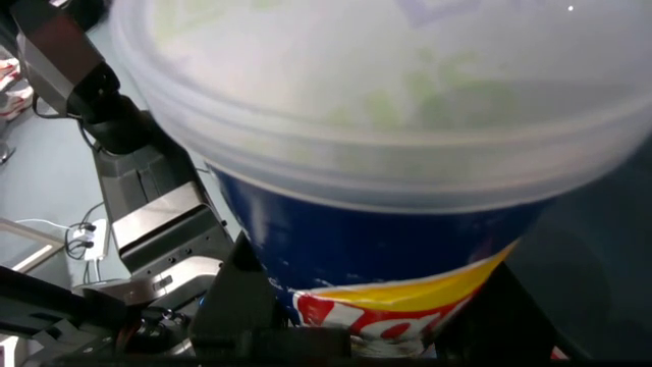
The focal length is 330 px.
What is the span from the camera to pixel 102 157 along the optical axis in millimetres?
574

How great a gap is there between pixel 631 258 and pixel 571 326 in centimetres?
6.0

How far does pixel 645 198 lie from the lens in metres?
0.220

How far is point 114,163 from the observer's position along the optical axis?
566mm

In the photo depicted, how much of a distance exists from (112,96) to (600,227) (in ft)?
1.949

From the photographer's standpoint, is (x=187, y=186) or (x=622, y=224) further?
(x=187, y=186)

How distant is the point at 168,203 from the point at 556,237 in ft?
1.608

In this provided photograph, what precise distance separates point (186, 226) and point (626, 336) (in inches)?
19.03

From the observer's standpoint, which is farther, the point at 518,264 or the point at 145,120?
the point at 145,120

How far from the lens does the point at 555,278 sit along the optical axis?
0.675ft

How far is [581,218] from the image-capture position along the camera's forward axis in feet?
0.726

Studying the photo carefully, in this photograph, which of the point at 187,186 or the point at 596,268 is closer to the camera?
the point at 596,268

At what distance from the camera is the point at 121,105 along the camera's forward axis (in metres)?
0.522

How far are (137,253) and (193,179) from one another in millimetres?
134

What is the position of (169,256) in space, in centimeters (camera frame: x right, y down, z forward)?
(-22.0, 10.3, 47.9)

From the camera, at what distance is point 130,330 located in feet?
1.144

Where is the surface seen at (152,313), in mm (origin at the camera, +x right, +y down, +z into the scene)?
(-195, 147, 381)

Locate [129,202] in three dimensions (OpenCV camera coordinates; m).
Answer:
(-0.305, 0.027, 0.526)

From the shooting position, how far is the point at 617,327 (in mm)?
188

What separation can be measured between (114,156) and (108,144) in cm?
3.0

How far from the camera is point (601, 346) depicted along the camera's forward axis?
185 mm
